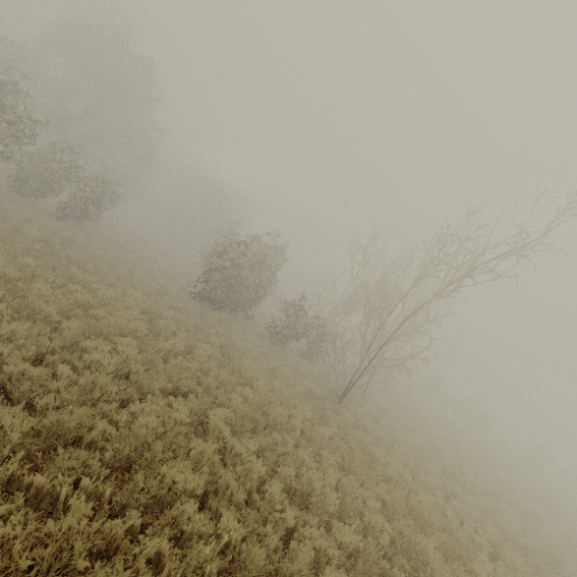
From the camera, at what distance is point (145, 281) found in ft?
57.3

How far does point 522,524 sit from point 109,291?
17800 millimetres

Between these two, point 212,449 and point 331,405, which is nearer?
point 212,449

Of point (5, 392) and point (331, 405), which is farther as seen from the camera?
point (331, 405)

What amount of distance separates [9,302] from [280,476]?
7458 mm

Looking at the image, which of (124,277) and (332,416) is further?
(124,277)

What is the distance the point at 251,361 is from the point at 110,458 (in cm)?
904

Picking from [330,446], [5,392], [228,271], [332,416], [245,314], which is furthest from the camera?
[245,314]

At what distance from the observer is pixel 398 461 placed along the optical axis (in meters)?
13.1

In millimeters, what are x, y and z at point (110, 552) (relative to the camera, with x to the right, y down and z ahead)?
(-2152, 3197, 4161)

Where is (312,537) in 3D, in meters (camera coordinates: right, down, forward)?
(0.46, 4.49, 6.02)

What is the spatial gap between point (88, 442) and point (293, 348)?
19199 millimetres

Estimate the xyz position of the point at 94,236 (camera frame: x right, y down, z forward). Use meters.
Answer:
(-13.49, -3.64, 23.12)

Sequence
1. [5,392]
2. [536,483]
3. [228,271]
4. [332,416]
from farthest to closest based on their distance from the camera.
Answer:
[536,483] → [228,271] → [332,416] → [5,392]

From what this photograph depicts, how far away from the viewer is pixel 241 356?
1522 cm

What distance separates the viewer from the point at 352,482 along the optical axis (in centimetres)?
869

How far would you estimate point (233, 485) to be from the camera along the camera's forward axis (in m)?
5.55

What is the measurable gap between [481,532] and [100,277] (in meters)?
16.0

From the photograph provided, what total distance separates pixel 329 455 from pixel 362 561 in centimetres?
386

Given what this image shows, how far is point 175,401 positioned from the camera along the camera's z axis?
7.93m

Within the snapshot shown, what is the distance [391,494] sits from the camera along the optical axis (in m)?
9.17

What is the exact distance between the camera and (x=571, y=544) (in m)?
13.4
